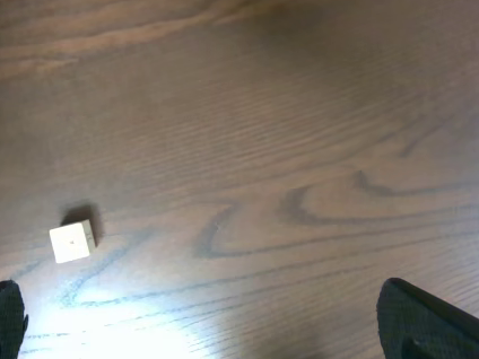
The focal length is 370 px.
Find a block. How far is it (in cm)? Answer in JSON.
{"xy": [71, 237], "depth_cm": 32.6}
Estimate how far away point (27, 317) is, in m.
0.353
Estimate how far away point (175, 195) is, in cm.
36.1
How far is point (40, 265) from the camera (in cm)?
35.5
